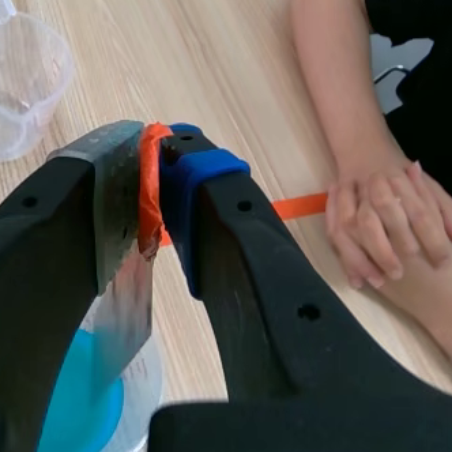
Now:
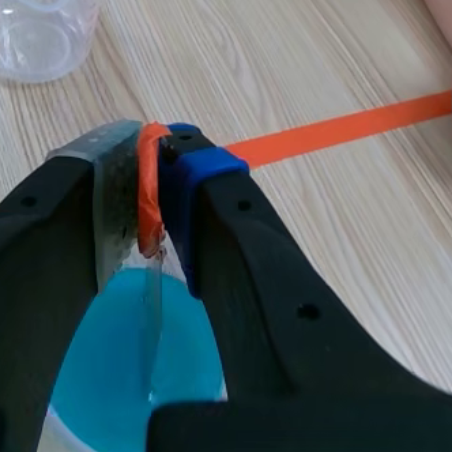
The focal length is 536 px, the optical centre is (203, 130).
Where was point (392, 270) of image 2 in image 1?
hidden
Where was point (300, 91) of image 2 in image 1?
hidden
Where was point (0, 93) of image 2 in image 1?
out of view
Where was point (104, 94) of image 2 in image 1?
hidden
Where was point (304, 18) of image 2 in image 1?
[219, 121]
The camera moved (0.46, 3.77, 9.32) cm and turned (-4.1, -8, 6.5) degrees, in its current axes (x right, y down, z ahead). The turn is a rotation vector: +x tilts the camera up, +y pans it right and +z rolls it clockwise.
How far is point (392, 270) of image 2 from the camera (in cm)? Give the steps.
Same point in image 1: hidden, so can't triangulate
Depth by eye: about 32.5 cm
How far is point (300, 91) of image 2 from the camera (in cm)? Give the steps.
Same point in image 1: hidden, so can't triangulate
Depth by eye: about 38.8 cm
